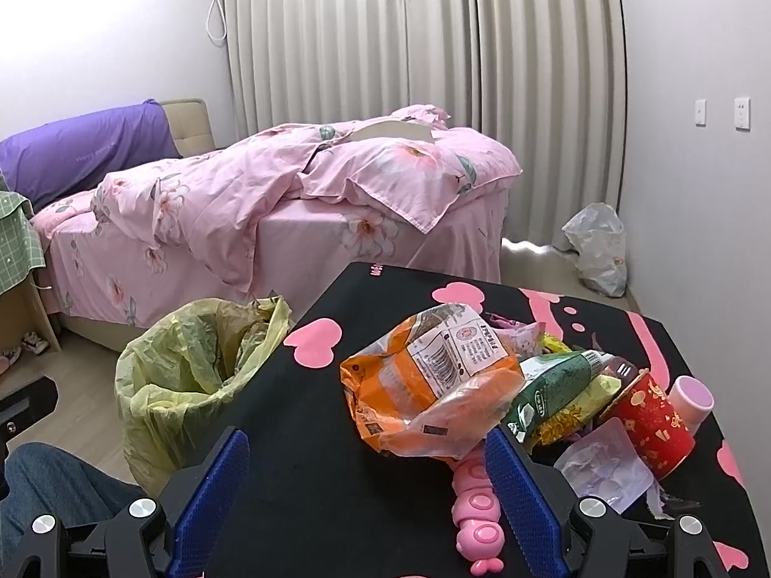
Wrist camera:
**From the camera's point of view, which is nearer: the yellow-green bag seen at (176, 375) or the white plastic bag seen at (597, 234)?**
yellow-green bag

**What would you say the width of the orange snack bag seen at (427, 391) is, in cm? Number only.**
11.9

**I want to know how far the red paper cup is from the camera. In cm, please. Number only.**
23.1

